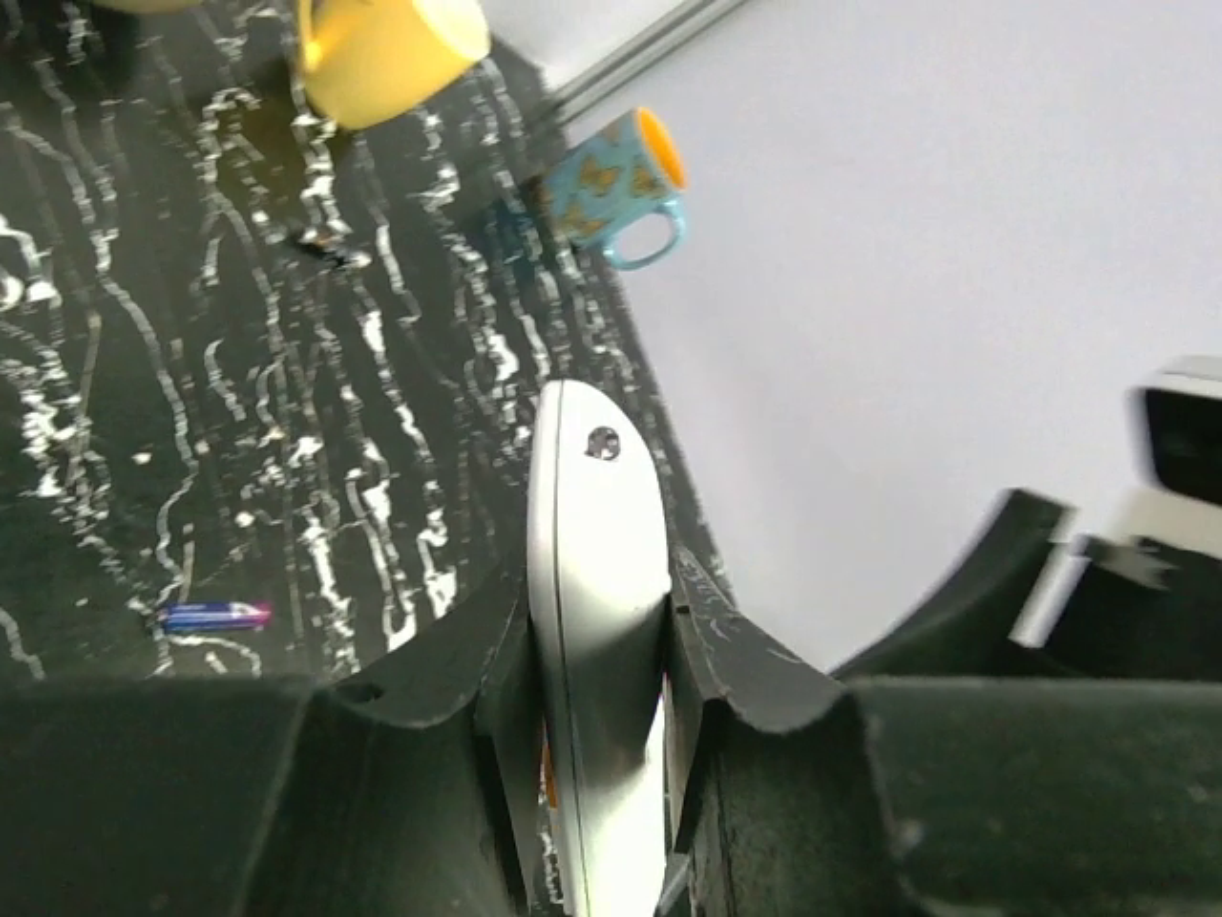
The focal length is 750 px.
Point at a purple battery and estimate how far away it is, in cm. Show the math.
Pixel: (197, 616)
Opposite edges: (157, 617), (270, 617)
Size in the image = 270 − 157 = 113 px
Real size ≈ 4.4 cm
Distance from the camera = focal length × real size ÷ size in the image = 750 × 4.4 ÷ 113 = 29.2 cm
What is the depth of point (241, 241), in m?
0.383
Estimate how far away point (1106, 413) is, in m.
0.661
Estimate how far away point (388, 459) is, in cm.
42.0
